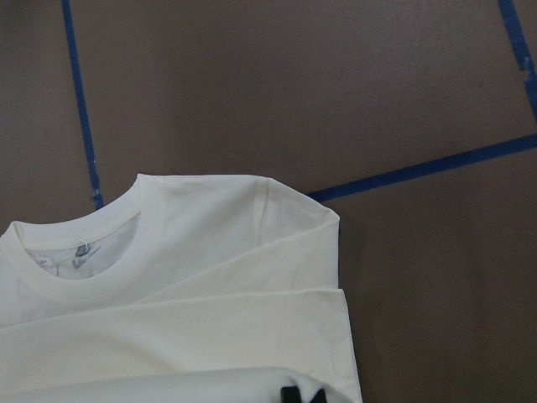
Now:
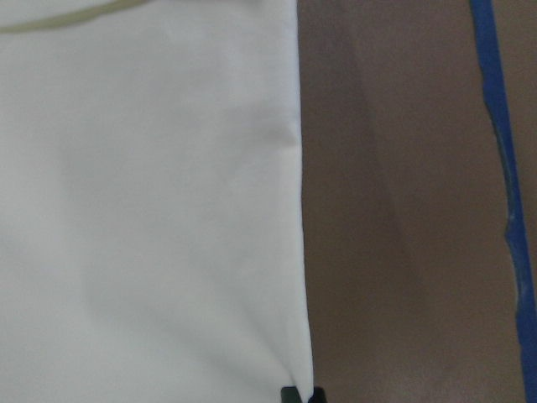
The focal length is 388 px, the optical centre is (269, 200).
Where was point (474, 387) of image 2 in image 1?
out of view
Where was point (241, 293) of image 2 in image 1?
out of view
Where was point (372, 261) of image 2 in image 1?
out of view
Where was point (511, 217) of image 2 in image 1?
out of view
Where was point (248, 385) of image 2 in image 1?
out of view
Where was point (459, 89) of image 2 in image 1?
out of view
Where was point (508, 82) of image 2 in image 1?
out of view
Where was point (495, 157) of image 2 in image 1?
out of view
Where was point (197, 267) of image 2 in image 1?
out of view
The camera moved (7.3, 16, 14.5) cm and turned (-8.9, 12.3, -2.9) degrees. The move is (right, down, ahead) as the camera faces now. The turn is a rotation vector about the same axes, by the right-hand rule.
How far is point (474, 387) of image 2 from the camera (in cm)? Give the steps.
Match in image 1: out of view, so can't triangulate
Depth ≈ 19.0 cm
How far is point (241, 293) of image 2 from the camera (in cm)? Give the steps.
Match in image 1: out of view, so can't triangulate
Depth ≈ 19.2 cm
